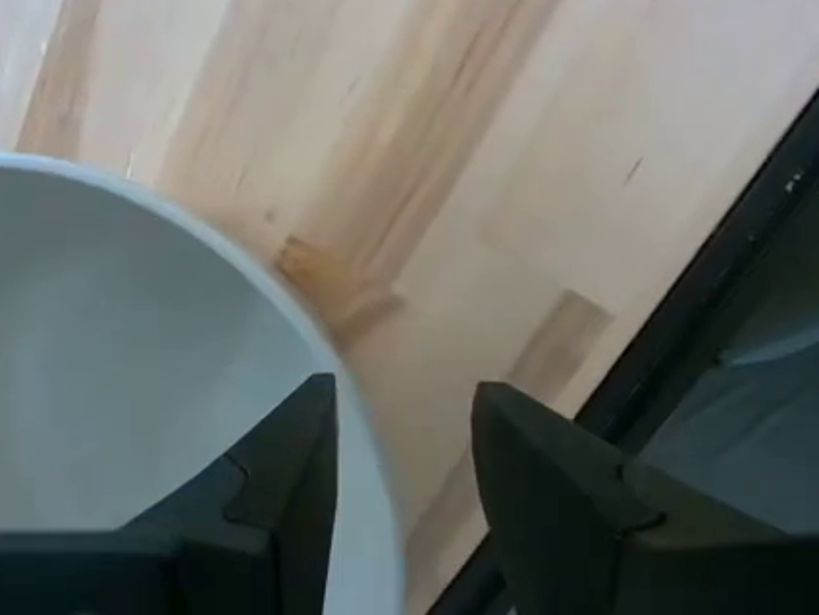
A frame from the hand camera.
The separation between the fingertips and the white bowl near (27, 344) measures 15.4 cm.
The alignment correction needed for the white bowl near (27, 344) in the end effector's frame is 11.8 cm to the left and 3.2 cm down.
